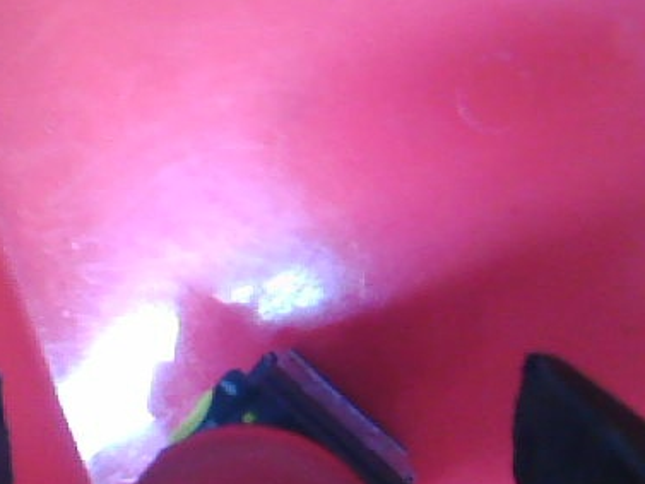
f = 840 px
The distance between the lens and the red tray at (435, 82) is 17.8 cm.
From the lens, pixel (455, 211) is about 17.8 cm away.
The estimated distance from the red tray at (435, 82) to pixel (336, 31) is 2.4 cm.
